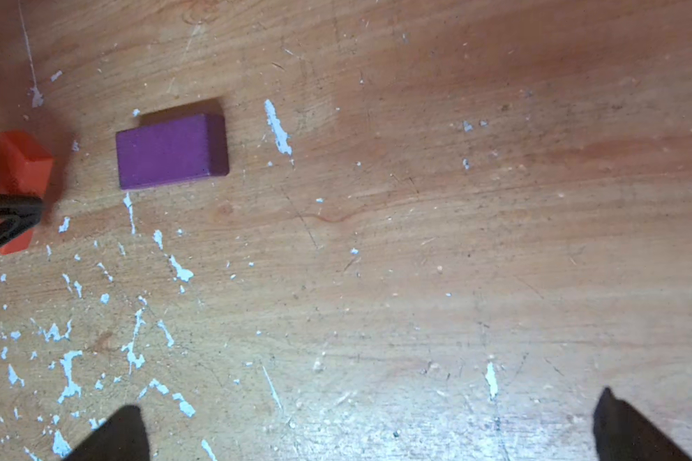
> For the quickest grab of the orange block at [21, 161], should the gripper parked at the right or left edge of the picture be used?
left
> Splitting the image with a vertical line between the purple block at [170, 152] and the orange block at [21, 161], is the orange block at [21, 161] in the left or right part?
left
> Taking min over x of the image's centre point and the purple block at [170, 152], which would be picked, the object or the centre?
the object
